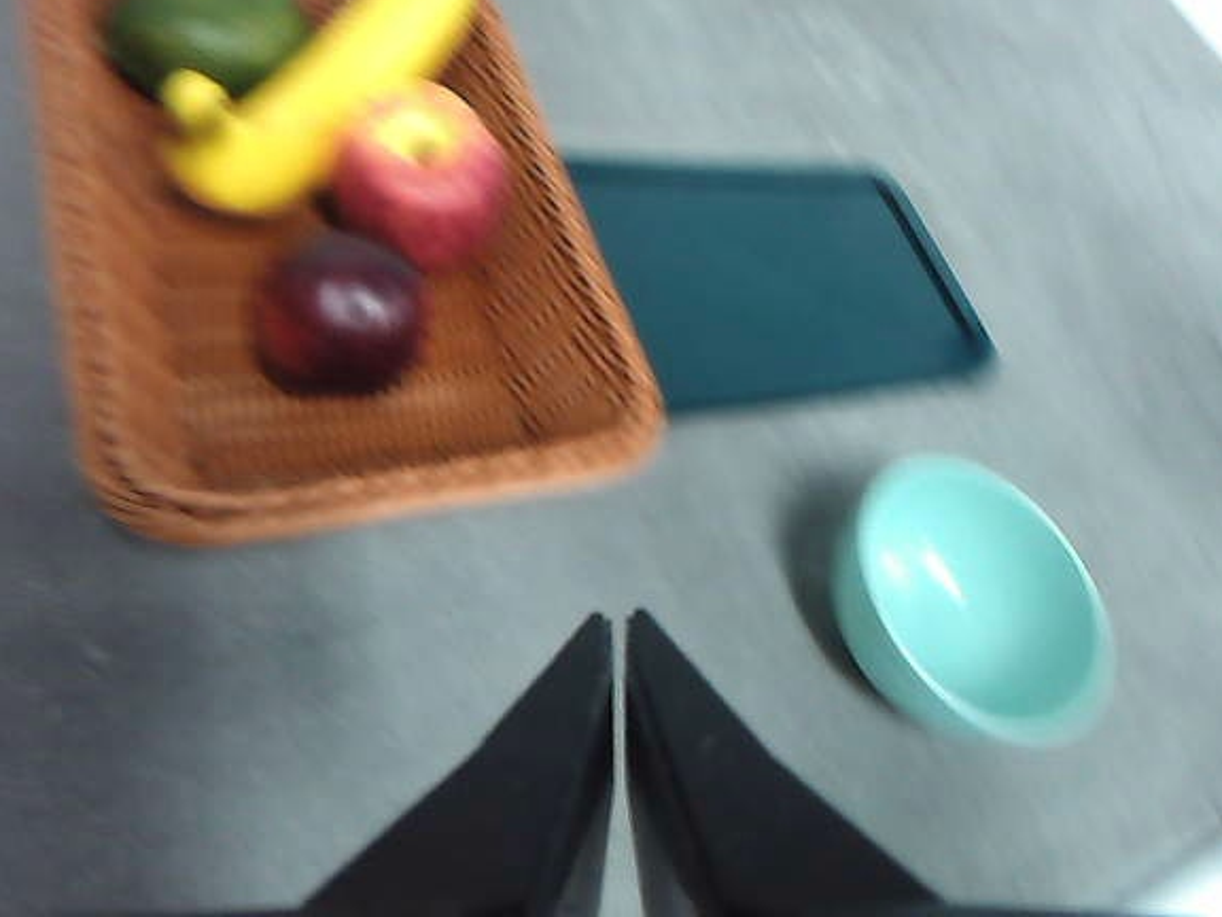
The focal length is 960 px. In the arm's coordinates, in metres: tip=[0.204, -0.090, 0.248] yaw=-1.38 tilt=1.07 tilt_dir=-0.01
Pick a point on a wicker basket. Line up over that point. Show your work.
Wicker basket: pixel (158, 408)
Spot straight below the gripper: below the picture
Error right in the picture ≈ -0.101 m
Error up in the picture ≈ 0.154 m
Picture right, in the arm's axes = (cos(yaw), sin(yaw)) = (cos(-1.38), sin(-1.38)) = (0.190, -0.982)
Picture up, in the arm's axes = (-sin(yaw), cos(yaw)) = (0.982, 0.190)
Move = error right × picture right + error up × picture up = -0.101 × (0.190, -0.982) + 0.154 × (0.982, 0.190) = (0.132, 0.128) m
Target = tip + move = (0.204, -0.090) + (0.132, 0.128) = (0.336, 0.038) m
Distance to move = √(0.132² + 0.128²) = 0.184 m
Lined up before the move (within 0.02 m)? 0.184 ≥ 0.02, so no
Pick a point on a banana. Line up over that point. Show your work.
Banana: pixel (317, 81)
Spot straight below the gripper: below the picture
Error right in the picture ≈ -0.079 m
Error up in the picture ≈ 0.302 m
Picture right, in the arm's axes = (cos(yaw), sin(yaw)) = (cos(-1.38), sin(-1.38)) = (0.190, -0.982)
Picture up, in the arm's axes = (-sin(yaw), cos(yaw)) = (0.982, 0.190)
Move = error right × picture right + error up × picture up = -0.079 × (0.190, -0.982) + 0.302 × (0.982, 0.190) = (0.282, 0.135) m
Target = tip + move = (0.204, -0.090) + (0.282, 0.135) = (0.486, 0.045) m
Distance to move = √(0.282² + 0.135²) = 0.313 m
Lined up before the move (within 0.02 m)? 0.313 ≥ 0.02, so no
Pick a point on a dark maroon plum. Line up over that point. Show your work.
Dark maroon plum: pixel (340, 313)
Spot straight below the gripper: below the picture
Error right in the picture ≈ -0.049 m
Error up in the picture ≈ 0.181 m
Picture right, in the arm's axes = (cos(yaw), sin(yaw)) = (cos(-1.38), sin(-1.38)) = (0.190, -0.982)
Picture up, in the arm's axes = (-sin(yaw), cos(yaw)) = (0.982, 0.190)
Move = error right × picture right + error up × picture up = -0.049 × (0.190, -0.982) + 0.181 × (0.982, 0.190) = (0.168, 0.083) m
Target = tip + move = (0.204, -0.090) + (0.168, 0.083) = (0.372, -0.007) m
Distance to move = √(0.168² + 0.083²) = 0.187 m
Lined up before the move (within 0.02 m)? 0.187 ≥ 0.02, so no
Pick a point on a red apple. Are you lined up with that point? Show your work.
Red apple: pixel (425, 177)
Spot straight below the gripper: below the picture
Error right in the picture ≈ -0.030 m
Error up in the picture ≈ 0.249 m
Picture right, in the arm's axes = (cos(yaw), sin(yaw)) = (cos(-1.38), sin(-1.38)) = (0.190, -0.982)
Picture up, in the arm's axes = (-sin(yaw), cos(yaw)) = (0.982, 0.190)
Move = error right × picture right + error up × picture up = -0.030 × (0.190, -0.982) + 0.249 × (0.982, 0.190) = (0.239, 0.077) m
Target = tip + move = (0.204, -0.090) + (0.239, 0.077) = (0.443, -0.013) m
Distance to move = √(0.239² + 0.077²) = 0.251 m
Lined up (within 0.02 m)? 0.251 ≥ 0.02, so no
